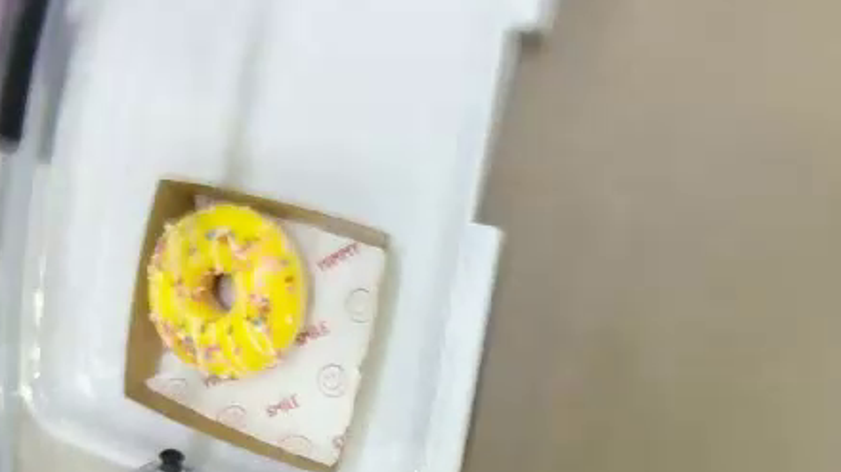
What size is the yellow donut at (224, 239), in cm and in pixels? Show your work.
Real size ≈ 9.2 cm
Opposite edges: (226, 205), (226, 377)
Apparent size = 377 - 205 = 172 px
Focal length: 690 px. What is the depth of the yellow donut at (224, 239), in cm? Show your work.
Distance from the camera = focal length · real size / apparent size = 690 · 9.2 / 172 = 36.9 cm
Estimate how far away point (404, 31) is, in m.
0.348
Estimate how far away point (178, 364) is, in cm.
38.8
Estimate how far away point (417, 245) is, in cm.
35.6
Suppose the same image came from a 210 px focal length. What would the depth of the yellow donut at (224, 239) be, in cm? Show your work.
Distance from the camera = focal length · real size / apparent size = 210 · 9.2 / 172 = 11.2 cm
